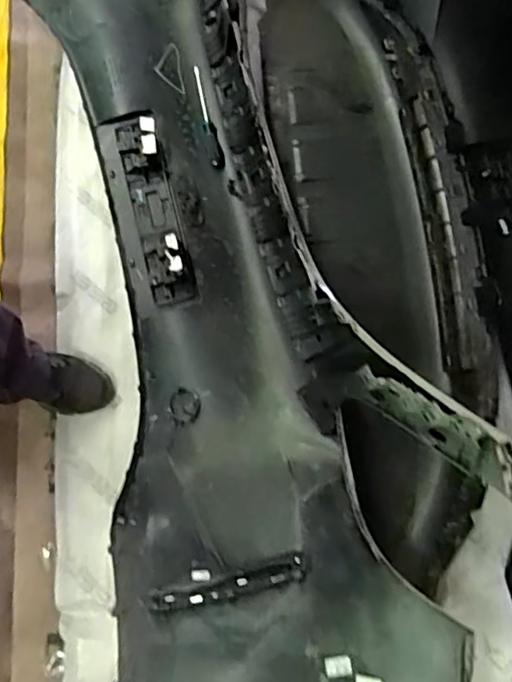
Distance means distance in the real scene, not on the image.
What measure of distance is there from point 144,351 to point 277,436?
1.098 feet

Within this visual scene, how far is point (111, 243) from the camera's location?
4.049 ft

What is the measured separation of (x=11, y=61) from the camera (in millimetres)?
1341

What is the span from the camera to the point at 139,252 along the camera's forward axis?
1.24m

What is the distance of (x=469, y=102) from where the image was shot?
130.6 cm

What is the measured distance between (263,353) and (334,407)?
0.19 m

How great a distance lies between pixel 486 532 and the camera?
3.780 ft

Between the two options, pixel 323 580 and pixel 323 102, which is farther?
pixel 323 102

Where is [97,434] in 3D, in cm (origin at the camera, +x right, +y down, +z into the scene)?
(-33.8, 17.5, 121.4)

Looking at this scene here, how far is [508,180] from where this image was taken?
1.25 m

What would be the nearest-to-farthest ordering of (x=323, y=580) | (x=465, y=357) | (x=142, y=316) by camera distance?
(x=323, y=580) < (x=465, y=357) < (x=142, y=316)

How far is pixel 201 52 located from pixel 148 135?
26.2cm

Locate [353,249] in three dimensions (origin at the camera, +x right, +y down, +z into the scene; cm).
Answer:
(21.3, -22.1, 122.5)

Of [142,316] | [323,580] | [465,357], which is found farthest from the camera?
[142,316]

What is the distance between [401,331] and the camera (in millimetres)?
1188

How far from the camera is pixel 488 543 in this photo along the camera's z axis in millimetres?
1150

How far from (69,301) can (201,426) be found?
40.7 centimetres

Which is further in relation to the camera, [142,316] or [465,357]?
[142,316]

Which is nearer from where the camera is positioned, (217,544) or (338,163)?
(217,544)

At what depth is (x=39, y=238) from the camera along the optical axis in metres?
1.26

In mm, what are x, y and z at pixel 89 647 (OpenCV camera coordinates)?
(-324, 564, 1169)

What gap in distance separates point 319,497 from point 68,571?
0.54 meters

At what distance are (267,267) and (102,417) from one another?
47.8 cm
